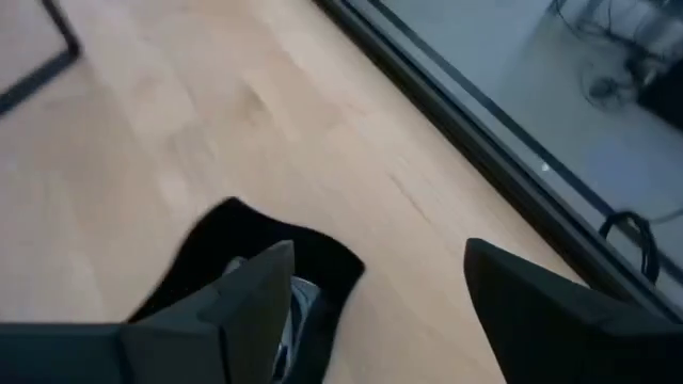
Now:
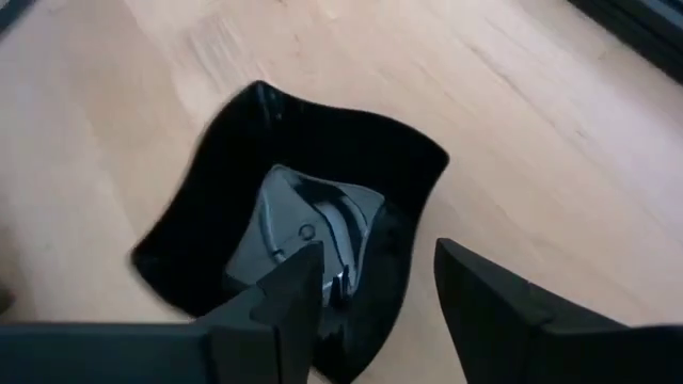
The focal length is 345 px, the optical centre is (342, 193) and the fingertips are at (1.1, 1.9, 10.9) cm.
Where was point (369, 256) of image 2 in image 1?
[305, 337]
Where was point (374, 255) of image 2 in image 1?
[308, 335]
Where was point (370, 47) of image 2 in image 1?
[318, 168]
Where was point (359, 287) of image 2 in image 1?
[294, 364]
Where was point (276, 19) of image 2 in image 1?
[247, 136]
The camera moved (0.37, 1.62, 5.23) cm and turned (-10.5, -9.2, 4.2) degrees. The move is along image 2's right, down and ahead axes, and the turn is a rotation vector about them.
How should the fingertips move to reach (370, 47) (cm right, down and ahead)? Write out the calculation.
In image 1: (318, 168)
Lens distortion: small
Corrected for the turn = (318, 168) rotated by (10.5, 9.2, -4.2) degrees = (370, 103)
Disparity in y = 103 - 47 = 56 px
Pixels from centre = 103 - 193 = -90 px
Depth = (focal length · move down - pixels from centre · move ahead) / disparity = (345 · 1.62 - (-90) · 5.23) / 56 = (558.9 - (-470.7)) / 56 = 1029.6 / 56 = 18.4 cm
Right of the camera = (x - centre x) · depth / focal length = (370 - 342) · 18.4 / 345 = 1.5 cm
Down from the camera = (y - centre y) · depth / focal length = (47 - 193) · 18.4 / 345 = -7.8 cm
Offset = (right, down, depth) - fingertips = (1.5, -7.8, 18.4) - (1.1, 1.9, 10.9) = (0.4, -9.7, 7.5) cm
Would closing now pinch that exact spot? no
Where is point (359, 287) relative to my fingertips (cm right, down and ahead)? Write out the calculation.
In image 1: (294, 364)
Lens distortion: small
Corrected for the turn = (294, 364) rotated by (10.5, 9.2, -4.2) degrees = (361, 291)
Disparity in y = 291 - 287 = 4 px, too small to triangulate
Estimated depth ≈ 11.7 cm
Right of the camera = (x - centre x) · depth / focal length = (359 - 342) · 11.7 / 345 = 0.6 cm
Down from the camera = (y - centre y) · depth / focal length = (287 - 193) · 11.7 / 345 = 3.2 cm
Offset = (right, down, depth) - fingertips = (0.6, 3.2, 11.7) - (1.1, 1.9, 10.9) = (-0.5, 1.3, 0.8) cm
Would closing now pinch that exact spot? maybe
